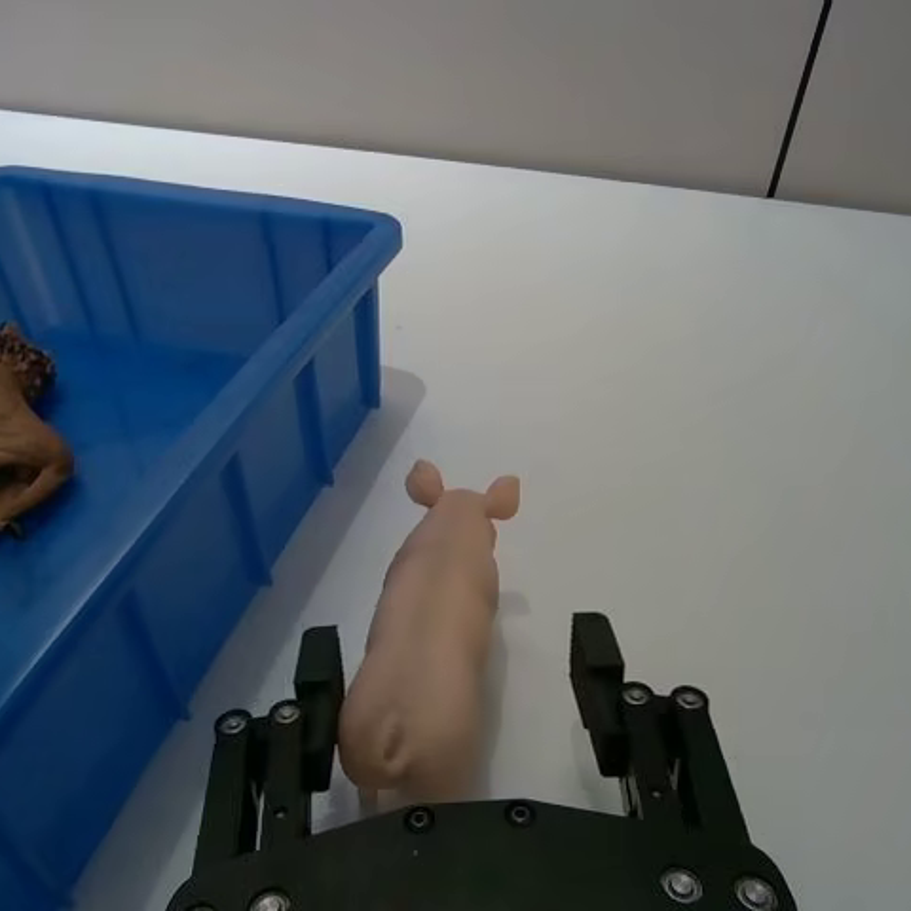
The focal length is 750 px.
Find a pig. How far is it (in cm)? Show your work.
Pixel: (427, 636)
Edges: (371, 627), (491, 644)
Size in the image = sqrt((491 - 371)^2 + (644 - 627)^2) = 121 px
Actual size: about 2.7 cm
Depth = focal length * actual size / size in the image = 750 * 2.7 / 121 = 16.7 cm
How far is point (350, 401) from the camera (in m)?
0.27
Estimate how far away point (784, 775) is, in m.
0.18
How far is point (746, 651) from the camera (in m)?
0.21
